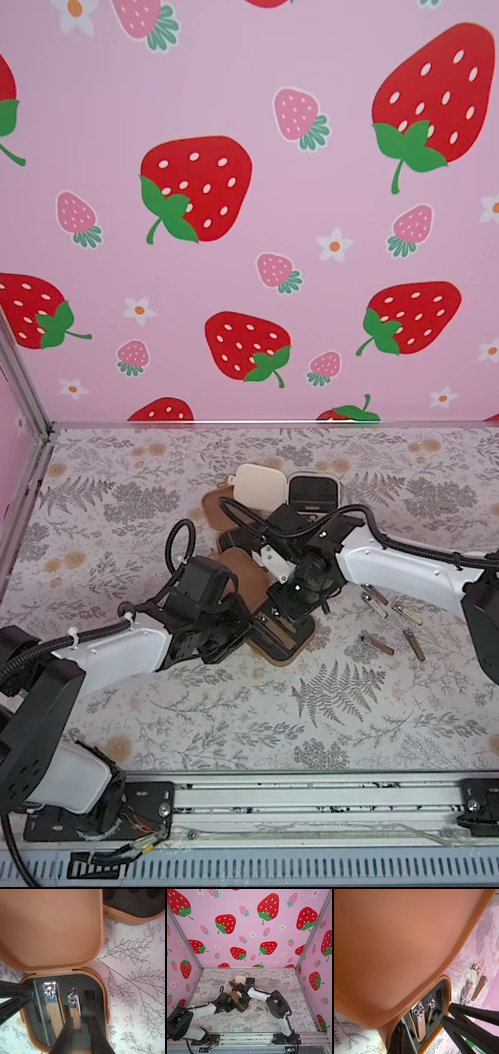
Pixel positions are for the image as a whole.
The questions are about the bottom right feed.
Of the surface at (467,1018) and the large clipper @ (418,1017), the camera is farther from the surface at (467,1018).
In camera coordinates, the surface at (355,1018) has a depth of 6.5 cm.
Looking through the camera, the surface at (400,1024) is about 8.7 cm away.
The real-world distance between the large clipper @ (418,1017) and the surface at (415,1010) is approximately 1.1 cm.
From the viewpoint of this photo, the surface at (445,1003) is 15.0 cm away.
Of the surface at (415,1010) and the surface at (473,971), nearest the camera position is the surface at (415,1010).
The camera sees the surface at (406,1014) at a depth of 9.1 cm.
